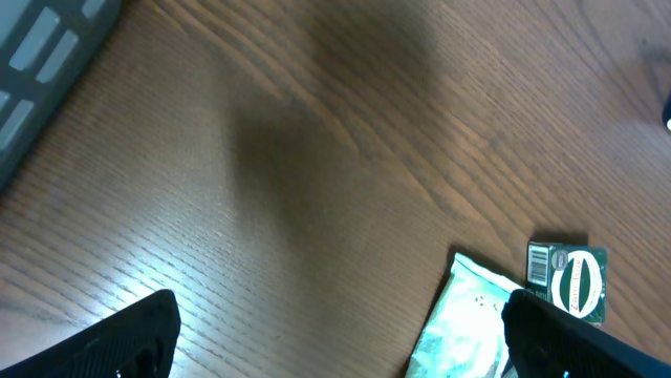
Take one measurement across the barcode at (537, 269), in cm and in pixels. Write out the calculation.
Actual size ~ 2.9 cm
Edge pixels: (536, 283), (539, 247)
Apparent size = sqrt((539 - 536)**2 + (283 - 247)**2) = 36 px
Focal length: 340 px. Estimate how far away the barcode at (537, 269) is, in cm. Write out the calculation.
Depth = focal length * actual size / apparent size = 340 * 2.9 / 36 = 27.4 cm
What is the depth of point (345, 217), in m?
0.244
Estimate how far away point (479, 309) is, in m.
0.245
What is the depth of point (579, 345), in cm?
6.6
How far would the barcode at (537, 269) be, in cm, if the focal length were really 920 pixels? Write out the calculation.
Depth = focal length * actual size / apparent size = 920 * 2.9 / 36 = 74.1 cm
